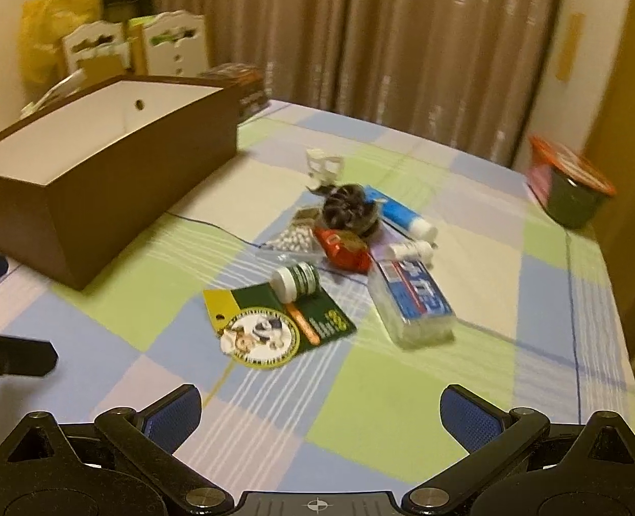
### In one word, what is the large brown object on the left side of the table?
Box

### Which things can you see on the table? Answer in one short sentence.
I can see a brown box, a green and yellow card pack, a small green and white bottle, a red packet, a blue tube with a white cap, a clear case with a blue label, a bag of small white pieces and a red-lidded tub.

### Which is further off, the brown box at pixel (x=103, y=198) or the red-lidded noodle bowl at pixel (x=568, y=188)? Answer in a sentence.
I'd go with the red-lidded noodle bowl.

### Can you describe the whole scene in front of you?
I'm looking over a table covered with a pastel checked cloth, with a small pile of assorted items in the middle. An open brown box sits on the left and a tub with a red lid stands near the right edge. Behind the table are white chairs and a brownish curtain.

